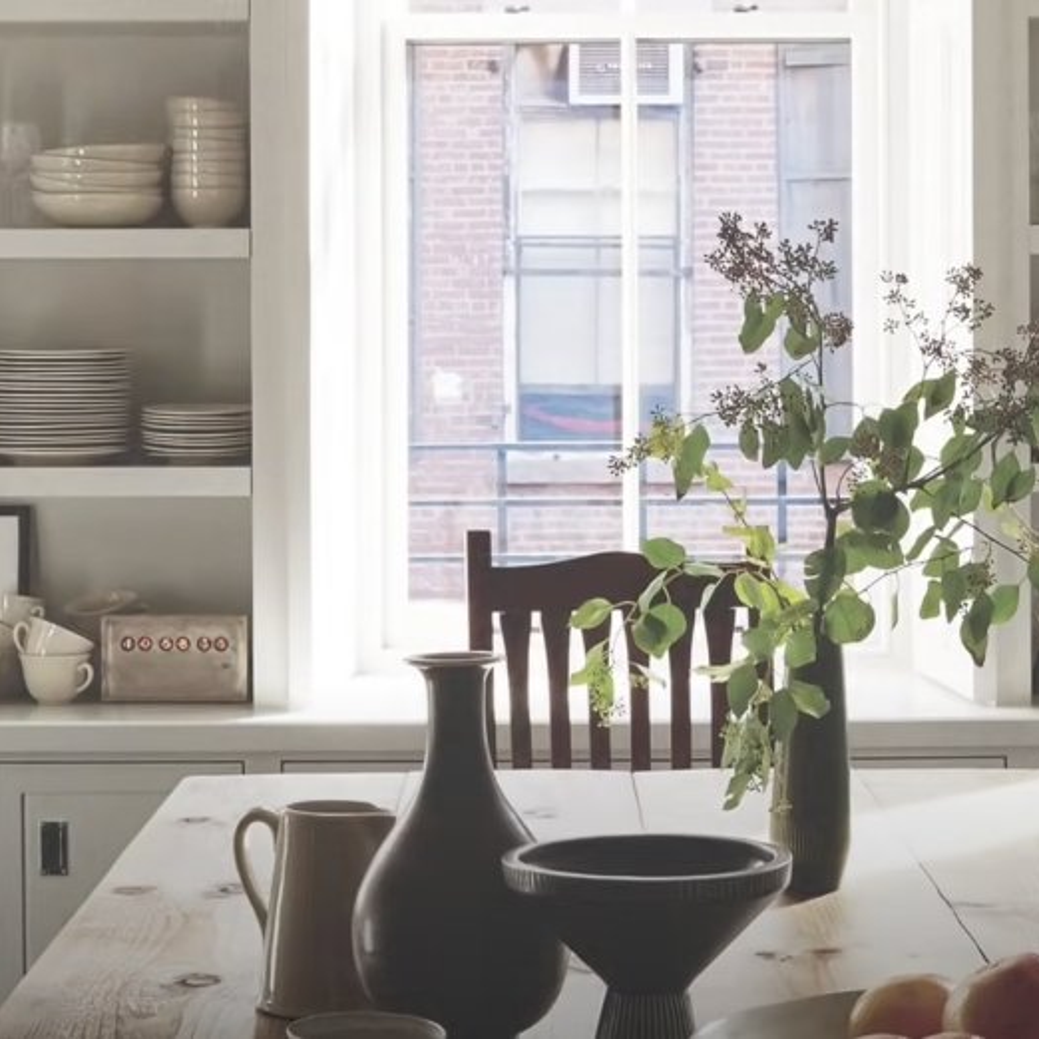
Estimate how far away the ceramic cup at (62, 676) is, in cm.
341.8
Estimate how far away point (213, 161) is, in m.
3.408
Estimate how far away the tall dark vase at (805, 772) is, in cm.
194.5
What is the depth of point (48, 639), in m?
3.430
